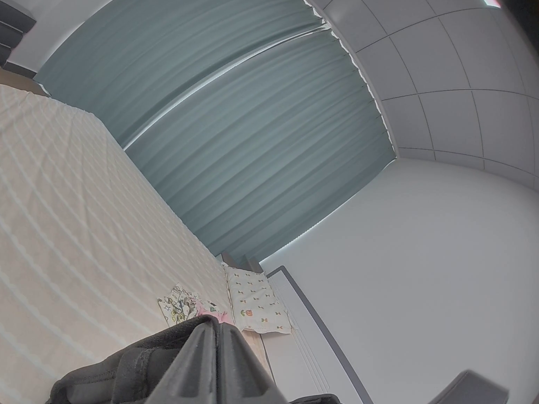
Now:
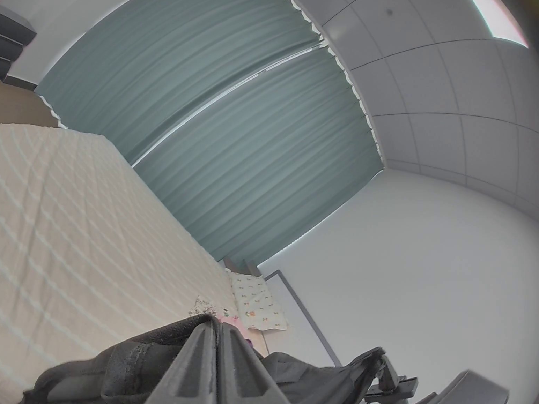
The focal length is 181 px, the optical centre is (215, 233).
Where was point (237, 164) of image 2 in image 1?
[236, 147]
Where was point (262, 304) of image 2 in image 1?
[262, 302]
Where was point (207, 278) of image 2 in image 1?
[195, 267]
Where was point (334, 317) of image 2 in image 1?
[348, 318]
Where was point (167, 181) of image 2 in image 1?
[162, 165]
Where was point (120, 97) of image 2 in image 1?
[116, 80]
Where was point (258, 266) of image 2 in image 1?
[261, 262]
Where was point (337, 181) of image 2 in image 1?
[347, 169]
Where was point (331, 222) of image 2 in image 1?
[341, 214]
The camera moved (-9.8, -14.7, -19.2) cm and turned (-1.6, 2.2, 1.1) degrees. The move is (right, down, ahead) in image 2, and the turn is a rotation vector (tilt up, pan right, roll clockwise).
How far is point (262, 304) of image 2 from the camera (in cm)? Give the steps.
Same point in image 1: (262, 302)
Lens distortion: small
With the camera's turn undone = (262, 302) rotated by (1.6, -2.2, -1.1) degrees = (255, 295)
Parallax in y = 295 - 304 = -9 px, too small to triangulate
Depth: about 143.7 cm
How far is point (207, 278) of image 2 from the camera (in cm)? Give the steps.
Same point in image 1: (195, 267)
Lens distortion: small
With the camera's turn undone = (195, 267) rotated by (1.6, -2.2, -1.1) degrees = (189, 262)
Parallax in x = 189 - 207 = -18 px
Pixels from centre = 189 - 215 = -26 px
Depth = (focal length * move right - pixels from centre * move ahead) / parallax = (181 * (-9.8) - (-26) * (-19.2)) / (-18) = (-1773.8 - 499.2) / (-18) = -2273 / (-18) = 126.3 cm
